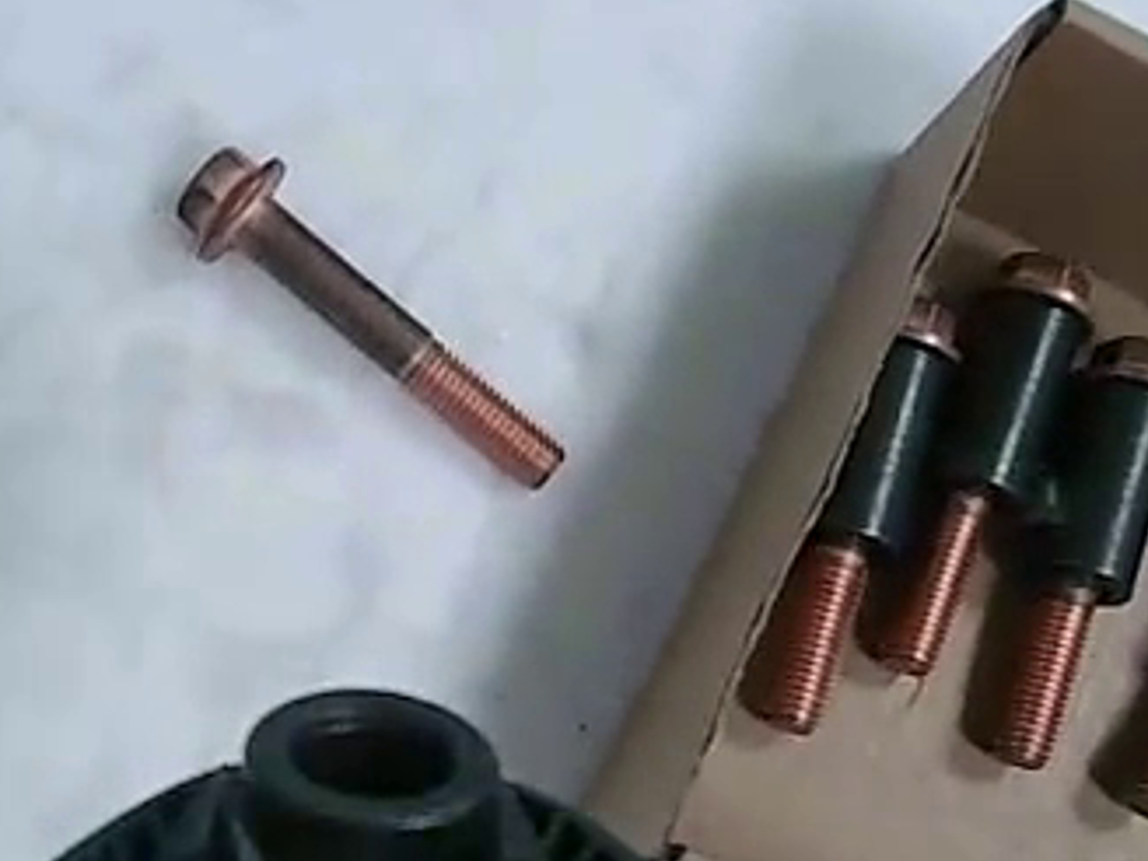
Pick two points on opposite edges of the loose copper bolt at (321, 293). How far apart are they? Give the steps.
Real span ≈ 6.9 cm
Edges: (198, 168), (501, 474)
Apparent span = √((501 - 198)² + (474 - 168)²) = 431 px
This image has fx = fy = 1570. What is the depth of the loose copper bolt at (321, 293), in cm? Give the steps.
Depth = focal length · real span / apparent span = 1570 · 6.9 / 431 = 25.1 cm
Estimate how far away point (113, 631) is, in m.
0.246
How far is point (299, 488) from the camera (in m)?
0.255
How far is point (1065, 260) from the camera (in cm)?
26.4
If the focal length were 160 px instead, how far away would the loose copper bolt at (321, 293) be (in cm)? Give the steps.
Depth = focal length · real span / apparent span = 160 · 6.9 / 431 = 2.6 cm
